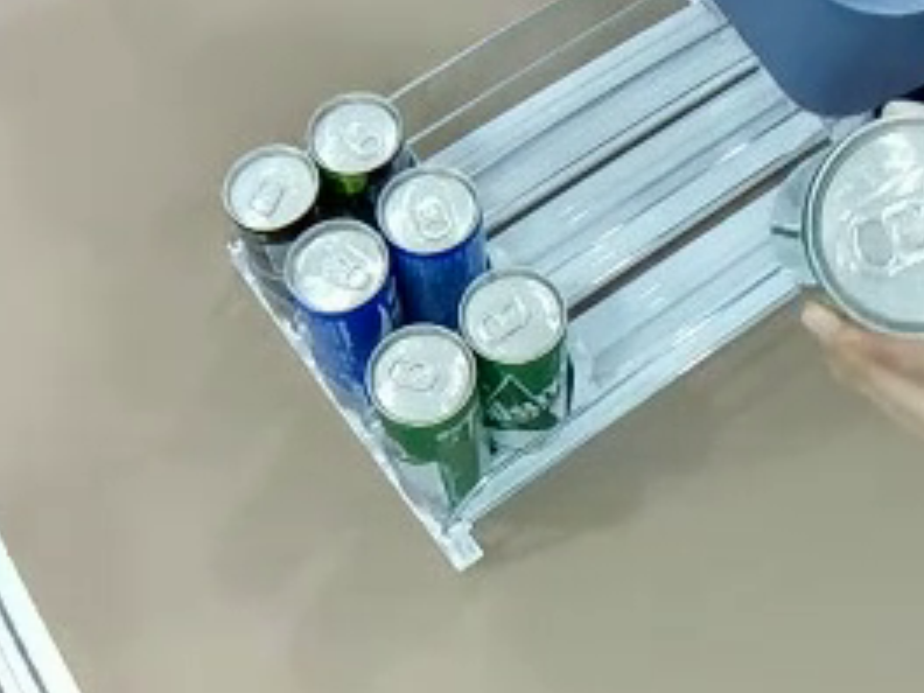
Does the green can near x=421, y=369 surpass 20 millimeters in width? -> yes
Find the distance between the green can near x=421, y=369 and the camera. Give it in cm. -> roughly 58.3 centimeters
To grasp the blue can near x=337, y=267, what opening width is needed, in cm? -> roughly 4.5 centimeters
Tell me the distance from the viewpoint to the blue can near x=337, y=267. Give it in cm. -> roughly 59.9 centimeters
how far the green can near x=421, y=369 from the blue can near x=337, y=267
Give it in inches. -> roughly 2.8 inches
